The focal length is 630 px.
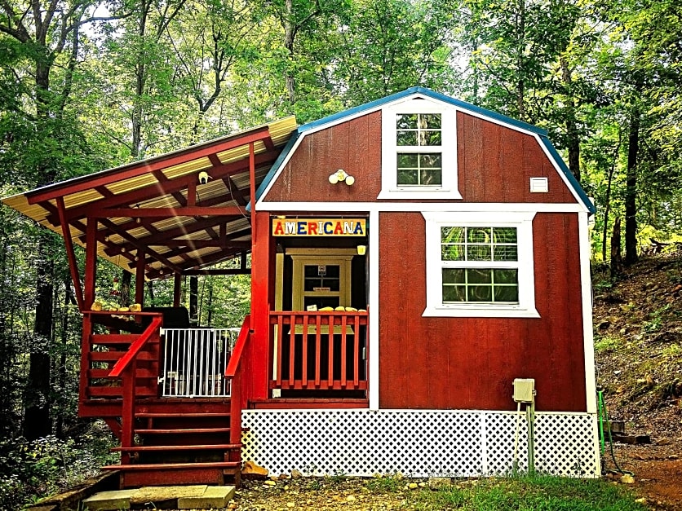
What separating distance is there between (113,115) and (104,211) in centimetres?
1224

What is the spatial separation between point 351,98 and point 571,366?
13557 mm

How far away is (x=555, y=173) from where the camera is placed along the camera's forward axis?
26.8 ft

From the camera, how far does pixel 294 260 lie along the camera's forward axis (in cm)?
1079

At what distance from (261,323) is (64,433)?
415 inches

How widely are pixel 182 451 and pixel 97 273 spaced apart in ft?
35.9

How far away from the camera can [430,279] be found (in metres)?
8.04

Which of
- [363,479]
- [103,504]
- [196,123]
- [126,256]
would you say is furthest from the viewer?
[196,123]

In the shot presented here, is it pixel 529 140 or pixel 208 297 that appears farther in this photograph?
pixel 208 297

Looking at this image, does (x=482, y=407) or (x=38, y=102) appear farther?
(x=38, y=102)

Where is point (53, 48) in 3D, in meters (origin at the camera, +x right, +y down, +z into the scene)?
(-7.83, -5.65, 17.16)

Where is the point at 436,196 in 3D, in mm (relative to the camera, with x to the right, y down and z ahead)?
(1234, -762, 8202)

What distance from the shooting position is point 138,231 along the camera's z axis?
33.5 ft

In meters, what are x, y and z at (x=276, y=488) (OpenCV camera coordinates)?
(-0.73, 2.61, 7.07)

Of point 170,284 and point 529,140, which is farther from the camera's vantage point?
point 170,284

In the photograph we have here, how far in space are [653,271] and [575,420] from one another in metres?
11.4

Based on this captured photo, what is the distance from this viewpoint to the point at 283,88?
19772 millimetres

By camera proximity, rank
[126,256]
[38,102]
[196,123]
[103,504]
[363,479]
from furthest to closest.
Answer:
[196,123] → [38,102] → [126,256] → [363,479] → [103,504]

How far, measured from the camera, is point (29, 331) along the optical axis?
16.9 m

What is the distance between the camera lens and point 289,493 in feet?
22.5

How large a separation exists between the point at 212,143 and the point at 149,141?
39.1ft

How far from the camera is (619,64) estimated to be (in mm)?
16600

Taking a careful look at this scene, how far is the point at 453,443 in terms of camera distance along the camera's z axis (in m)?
7.73
